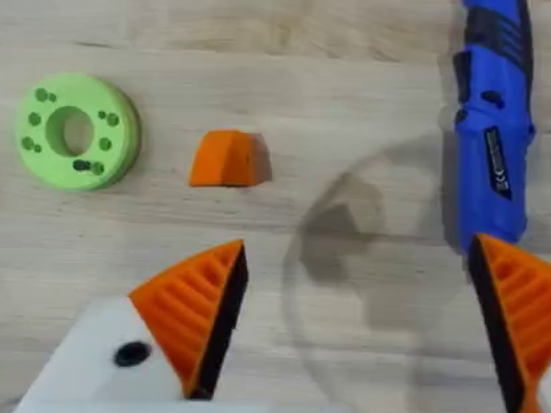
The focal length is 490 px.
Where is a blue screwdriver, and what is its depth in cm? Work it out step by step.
Location: (493, 67)
Edge pixels: (455, 123), (531, 121)
Apparent size = √((531 - 455)² + (123 - 121)²) = 76 px
Physical size ≈ 5.2 cm
Distance from the camera = focal length × physical size / apparent size = 490 × 5.2 / 76 = 33.5 cm
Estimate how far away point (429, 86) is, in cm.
37.0
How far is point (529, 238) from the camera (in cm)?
37.5
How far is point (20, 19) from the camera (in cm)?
38.2
